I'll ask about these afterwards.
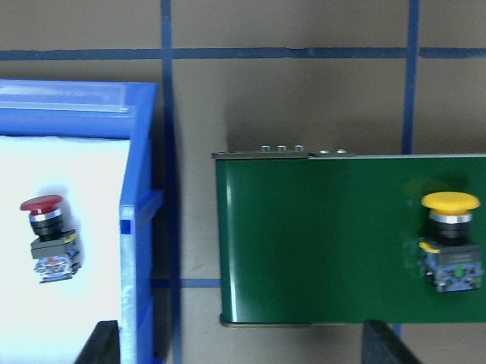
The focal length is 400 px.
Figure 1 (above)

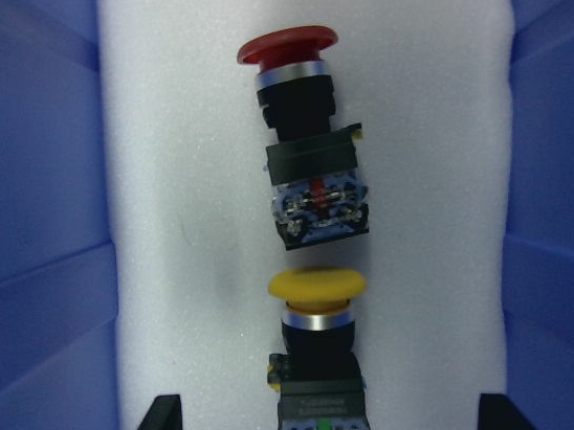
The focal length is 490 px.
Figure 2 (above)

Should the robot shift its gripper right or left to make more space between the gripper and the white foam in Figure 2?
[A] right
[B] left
[B]
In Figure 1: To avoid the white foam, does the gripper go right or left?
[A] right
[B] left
[A]
